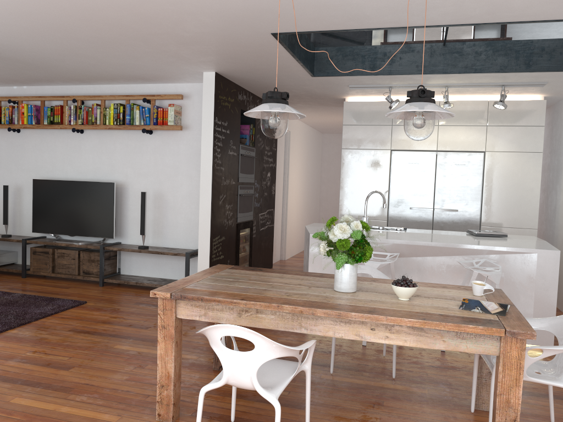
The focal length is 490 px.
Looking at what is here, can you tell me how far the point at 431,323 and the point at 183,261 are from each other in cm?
424

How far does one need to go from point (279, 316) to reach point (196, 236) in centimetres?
363

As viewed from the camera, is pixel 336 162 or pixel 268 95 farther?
pixel 336 162

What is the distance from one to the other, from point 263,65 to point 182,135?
62.8 inches

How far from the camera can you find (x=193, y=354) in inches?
148

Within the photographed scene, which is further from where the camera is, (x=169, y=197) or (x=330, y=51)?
(x=169, y=197)

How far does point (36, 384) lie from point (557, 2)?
13.2 feet

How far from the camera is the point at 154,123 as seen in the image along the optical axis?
5871 millimetres

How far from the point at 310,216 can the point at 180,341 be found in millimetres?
7724

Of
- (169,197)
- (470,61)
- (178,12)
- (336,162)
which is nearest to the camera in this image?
(178,12)

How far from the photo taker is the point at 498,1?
300 centimetres

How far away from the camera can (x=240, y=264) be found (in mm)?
6273

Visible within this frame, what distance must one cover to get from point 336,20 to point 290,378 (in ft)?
7.99

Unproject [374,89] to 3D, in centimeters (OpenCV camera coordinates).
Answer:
(107, -141, 565)

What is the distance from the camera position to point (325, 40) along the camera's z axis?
4.95 m

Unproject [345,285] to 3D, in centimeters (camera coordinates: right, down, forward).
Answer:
(36, 42, 276)

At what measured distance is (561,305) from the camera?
5.60 meters

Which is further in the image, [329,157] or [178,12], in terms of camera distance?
[329,157]

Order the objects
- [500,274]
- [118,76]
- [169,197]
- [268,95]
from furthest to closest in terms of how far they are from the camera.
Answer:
[169,197]
[118,76]
[500,274]
[268,95]

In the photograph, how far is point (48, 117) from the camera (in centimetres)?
626

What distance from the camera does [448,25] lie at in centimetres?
345

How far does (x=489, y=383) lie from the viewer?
9.74 feet

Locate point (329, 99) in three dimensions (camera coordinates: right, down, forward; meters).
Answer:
(0.66, -1.52, 6.66)
